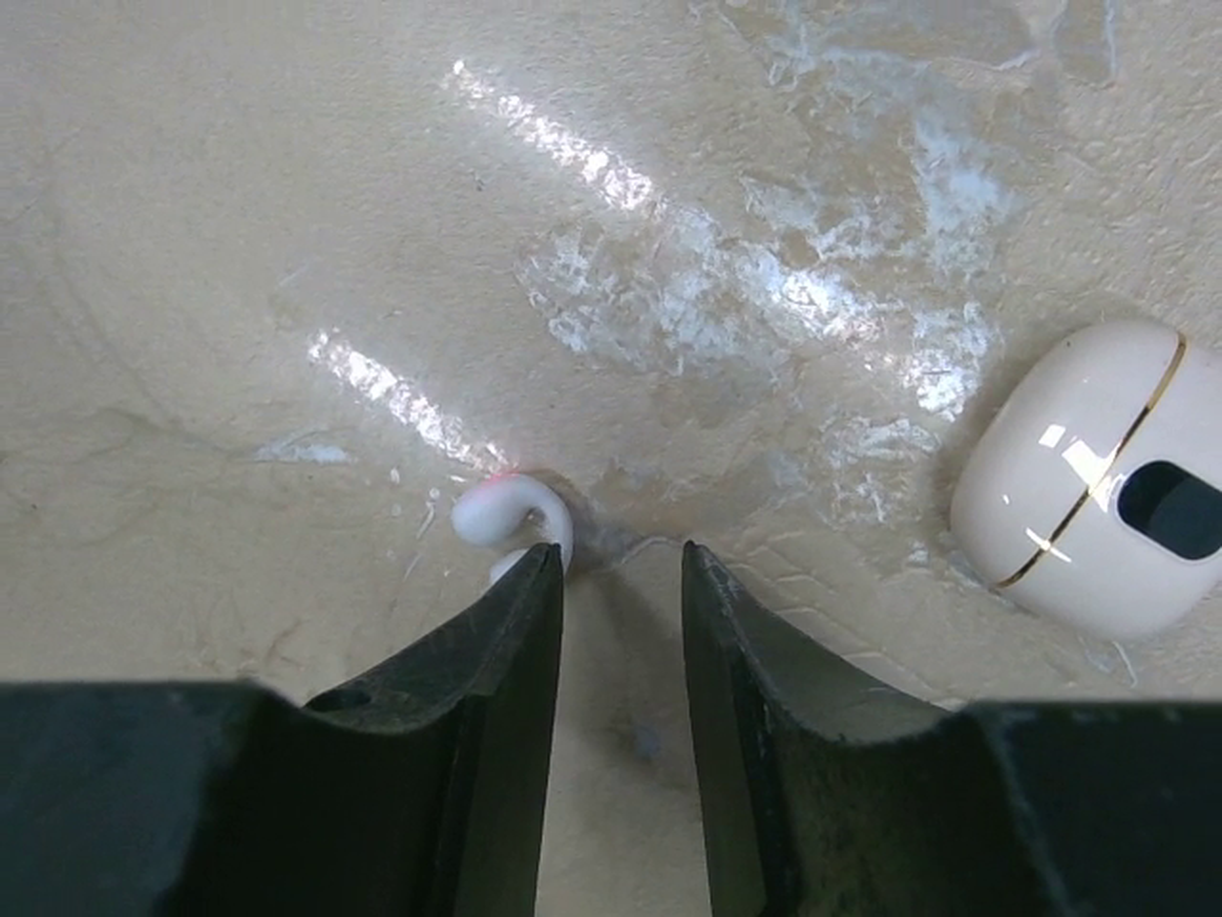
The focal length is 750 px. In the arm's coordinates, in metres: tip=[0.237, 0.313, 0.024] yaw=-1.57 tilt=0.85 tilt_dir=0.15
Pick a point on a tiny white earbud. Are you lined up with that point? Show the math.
Tiny white earbud: pixel (499, 505)
Spot straight below the gripper: (629, 551)
Offset right in the picture ≈ -0.027 m
Offset up in the picture ≈ 0.010 m
Picture right, in the arm's axes = (cos(yaw), sin(yaw)) = (cos(-1.57), sin(-1.57)) = (0.001, -1.000)
Picture up, in the arm's axes = (-sin(yaw), cos(yaw)) = (1.000, 0.001)
Move = offset right × picture right + offset up × picture up = -0.027 × (0.001, -1.000) + 0.010 × (1.000, 0.001) = (0.010, 0.027) m
Target = tip + move = (0.237, 0.313) + (0.010, 0.027) = (0.247, 0.340) m
Distance to move = √(0.010² + 0.027²) = 0.029 m
Lined up (within 0.02 m)? 0.029 ≥ 0.02, so no
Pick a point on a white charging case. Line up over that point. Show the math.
White charging case: pixel (1089, 495)
Spot straight below the gripper: (629, 551)
Offset right in the picture ≈ 0.081 m
Offset up in the picture ≈ 0.015 m
Picture right, in the arm's axes = (cos(yaw), sin(yaw)) = (cos(-1.57), sin(-1.57)) = (0.001, -1.000)
Picture up, in the arm's axes = (-sin(yaw), cos(yaw)) = (1.000, 0.001)
Move = offset right × picture right + offset up × picture up = 0.081 × (0.001, -1.000) + 0.015 × (1.000, 0.001) = (0.015, -0.081) m
Target = tip + move = (0.237, 0.313) + (0.015, -0.081) = (0.252, 0.232) m
Distance to move = √(0.015² + (-0.081)²) = 0.082 m
Lined up to begin with (within 0.02 m)? 0.082 ≥ 0.02, so no
